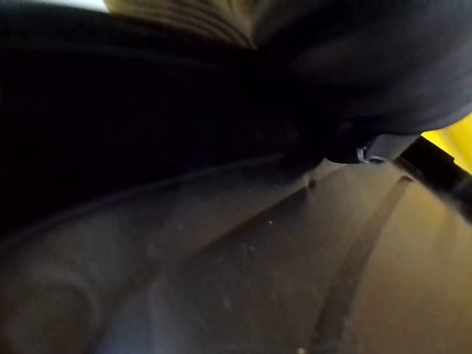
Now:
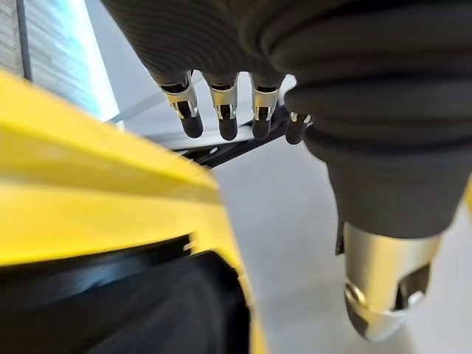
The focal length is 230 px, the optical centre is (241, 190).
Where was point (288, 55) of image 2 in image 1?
on the gripper
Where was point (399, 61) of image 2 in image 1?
on the gripper
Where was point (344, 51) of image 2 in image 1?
on the gripper
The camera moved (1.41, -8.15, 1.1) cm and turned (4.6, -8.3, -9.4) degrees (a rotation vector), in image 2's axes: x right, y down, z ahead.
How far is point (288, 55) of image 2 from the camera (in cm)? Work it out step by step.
Same point in image 1: it moves with the camera, so can't triangulate
Estimated depth ≈ 6.2 cm
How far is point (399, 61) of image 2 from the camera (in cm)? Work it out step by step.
Same point in image 1: it moves with the camera, so can't triangulate
Estimated depth ≈ 5.7 cm
